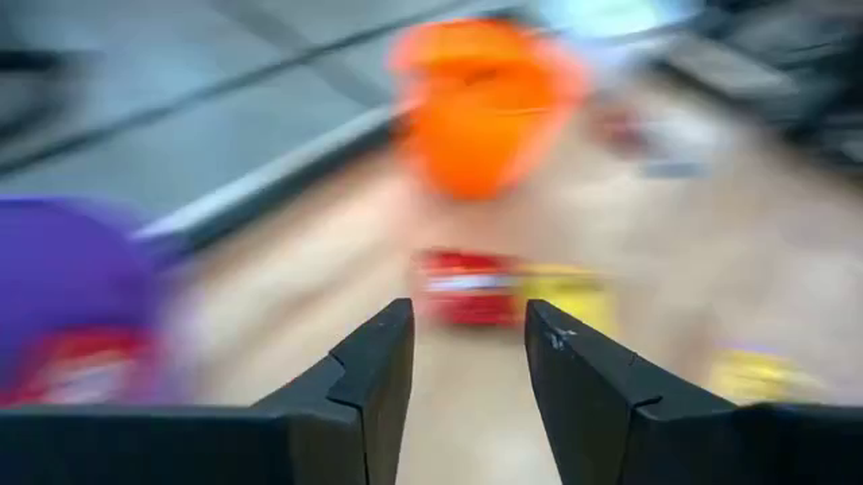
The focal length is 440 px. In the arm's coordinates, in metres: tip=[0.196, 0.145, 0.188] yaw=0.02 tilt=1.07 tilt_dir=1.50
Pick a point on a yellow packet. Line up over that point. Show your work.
Yellow packet: at (571, 287)
Going straight down, the gripper lands: below the image
Error right in the image ~ 0.134 m
Error up in the image ~ 0.157 m
Image right, in the arm's axes = (cos(yaw), sin(yaw)) = (cos(0.02), sin(0.02)) = (1.000, 0.020)
Image up, in the arm's axes = (-sin(yaw), cos(yaw)) = (-0.020, 1.000)
Move = error right * image right + error up * image up = 0.134 * (1.000, 0.020) + 0.157 * (-0.020, 1.000) = (0.131, 0.160) m
New position = tip + move = (0.196, 0.145) + (0.131, 0.160) = (0.327, 0.305) m
Distance to move = sqrt(0.131**2 + 0.160**2) = 0.207 m
Already lined up (within 0.02 m)? 0.207 >= 0.02, so no
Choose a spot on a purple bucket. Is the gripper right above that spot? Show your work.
Purple bucket: at (82, 276)
Going straight down, the gripper lands: below the image
Error right in the image ~ -0.184 m
Error up in the image ~ 0.084 m
Image right, in the arm's axes = (cos(yaw), sin(yaw)) = (cos(0.02), sin(0.02)) = (1.000, 0.020)
Image up, in the arm's axes = (-sin(yaw), cos(yaw)) = (-0.020, 1.000)
Move = error right * image right + error up * image up = -0.184 * (1.000, 0.020) + 0.084 * (-0.020, 1.000) = (-0.186, 0.080) m
New position = tip + move = (0.196, 0.145) + (-0.186, 0.080) = (0.010, 0.225) m
Distance to move = sqrt((-0.186)**2 + 0.080**2) = 0.202 m
Lined up (within 0.02 m)? 0.202 >= 0.02, so no
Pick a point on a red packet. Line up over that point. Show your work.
Red packet: at (468, 284)
Going straight down, the gripper lands: below the image
Error right in the image ~ 0.046 m
Error up in the image ~ 0.149 m
Image right, in the arm's axes = (cos(yaw), sin(yaw)) = (cos(0.02), sin(0.02)) = (1.000, 0.020)
Image up, in the arm's axes = (-sin(yaw), cos(yaw)) = (-0.020, 1.000)
Move = error right * image right + error up * image up = 0.046 * (1.000, 0.020) + 0.149 * (-0.020, 1.000) = (0.043, 0.150) m
New position = tip + move = (0.196, 0.145) + (0.043, 0.150) = (0.239, 0.295) m
Distance to move = sqrt(0.043**2 + 0.150**2) = 0.156 m
Already lined up (within 0.02 m)? 0.156 >= 0.02, so no
